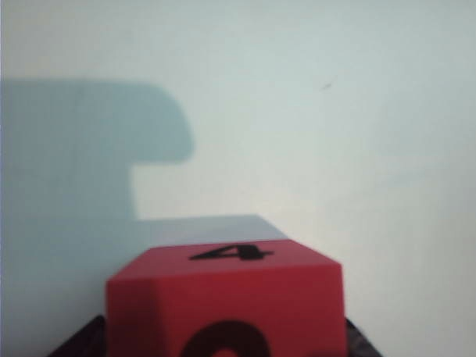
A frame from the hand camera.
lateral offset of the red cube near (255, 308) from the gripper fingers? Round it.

1 centimeter right

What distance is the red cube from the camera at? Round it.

about 8 centimeters

